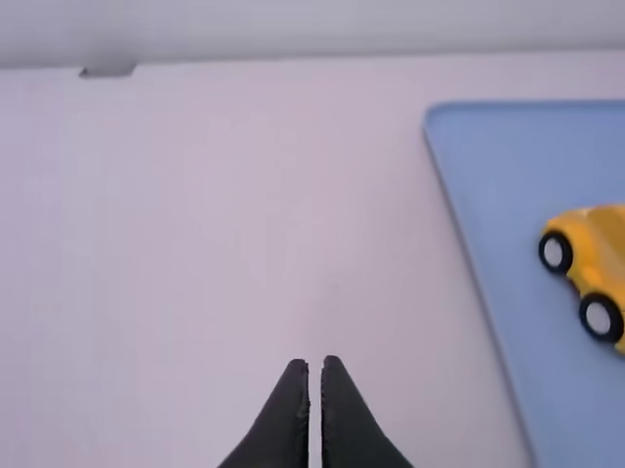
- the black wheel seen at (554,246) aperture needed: 0.9 inches.
